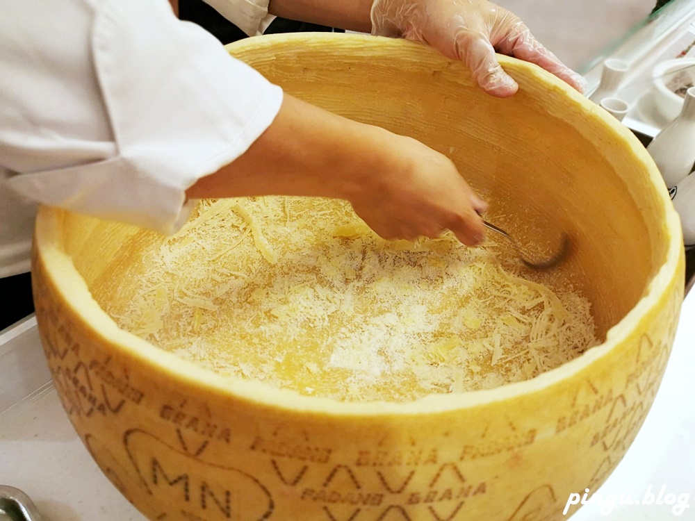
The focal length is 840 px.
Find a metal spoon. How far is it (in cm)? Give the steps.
Position in the image: (535, 262)
Opposite edges: (483, 223), (563, 258)
Size in pixels = sqrt((563 - 483)^2 + (258 - 223)^2) = 87 px
Real size ≈ 6.5 cm
Depth = focal length * real size / size in pixels = 840 * 6.5 / 87 = 62.8 cm
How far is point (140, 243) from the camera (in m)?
0.609
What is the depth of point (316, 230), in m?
0.662
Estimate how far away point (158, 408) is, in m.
0.408
